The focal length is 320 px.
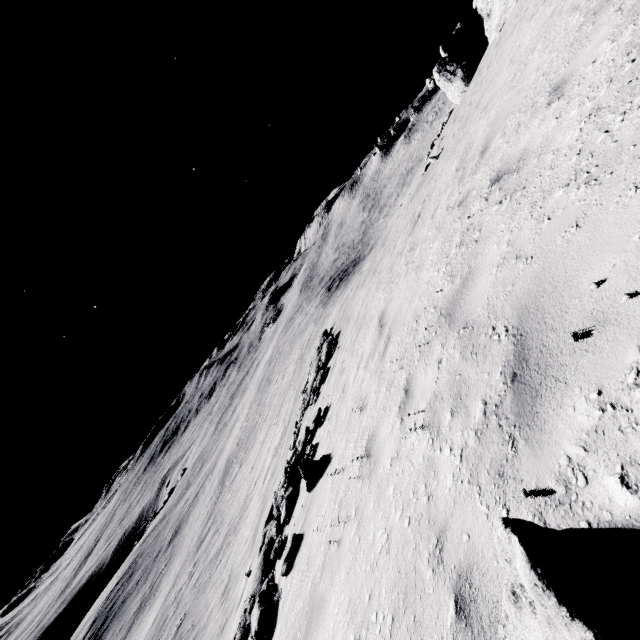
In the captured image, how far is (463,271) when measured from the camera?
12.9 feet

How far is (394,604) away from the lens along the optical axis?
95.7 inches

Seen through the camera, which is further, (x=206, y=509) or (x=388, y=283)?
(x=206, y=509)

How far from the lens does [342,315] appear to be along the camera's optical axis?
1839 centimetres

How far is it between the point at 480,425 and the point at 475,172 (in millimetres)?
5363

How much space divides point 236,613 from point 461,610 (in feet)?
61.5

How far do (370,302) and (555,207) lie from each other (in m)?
8.17

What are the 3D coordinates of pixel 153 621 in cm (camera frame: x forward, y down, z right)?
(2775, 2615, -1444)

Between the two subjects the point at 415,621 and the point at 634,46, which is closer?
the point at 415,621

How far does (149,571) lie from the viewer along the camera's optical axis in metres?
45.3

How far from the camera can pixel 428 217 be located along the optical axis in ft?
28.1

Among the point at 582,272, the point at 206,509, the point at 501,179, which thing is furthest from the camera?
the point at 206,509

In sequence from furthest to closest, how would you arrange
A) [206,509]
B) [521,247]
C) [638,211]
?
[206,509], [521,247], [638,211]

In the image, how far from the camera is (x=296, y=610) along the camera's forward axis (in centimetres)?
466

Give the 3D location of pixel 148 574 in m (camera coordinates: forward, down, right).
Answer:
(44.72, 35.57, -23.97)

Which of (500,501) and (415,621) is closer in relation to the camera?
(500,501)

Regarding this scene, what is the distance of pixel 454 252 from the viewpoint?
15.4ft

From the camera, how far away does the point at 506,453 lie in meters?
1.98

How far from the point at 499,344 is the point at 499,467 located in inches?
37.9

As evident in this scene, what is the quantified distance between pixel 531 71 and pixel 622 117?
4.70 meters

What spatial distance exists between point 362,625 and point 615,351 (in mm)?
2939

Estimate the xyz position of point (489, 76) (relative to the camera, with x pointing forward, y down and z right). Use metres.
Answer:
(10.91, -8.30, 5.78)

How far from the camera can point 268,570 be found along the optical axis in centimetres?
848
